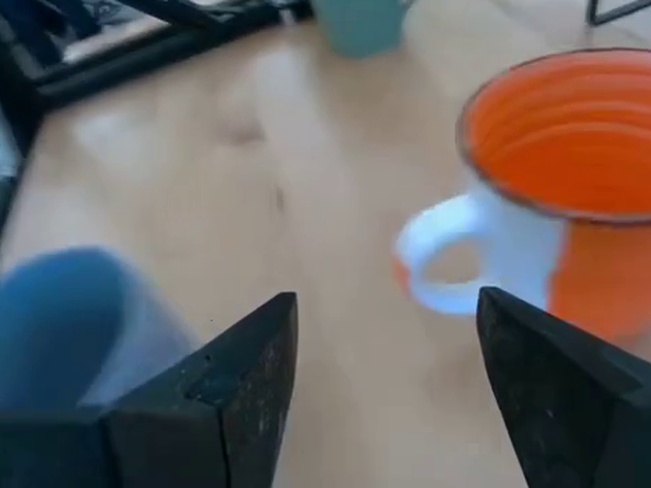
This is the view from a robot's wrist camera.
Sliding the amber orange mug @ 615,138 over to the handle @ 446,224 would move it in the image in this vertical direction: down.
Moving the amber orange mug @ 615,138 over to the handle @ 446,224 requires a horizontal shift in the frame to the left.
